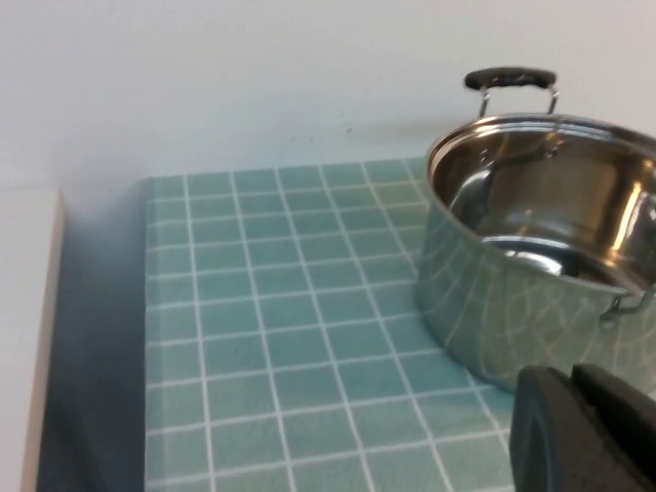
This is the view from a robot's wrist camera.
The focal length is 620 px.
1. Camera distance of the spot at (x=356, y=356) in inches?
18.3 inches
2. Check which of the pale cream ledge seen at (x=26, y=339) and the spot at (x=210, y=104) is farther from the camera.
The spot at (x=210, y=104)
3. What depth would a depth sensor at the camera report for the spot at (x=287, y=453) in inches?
15.7 inches
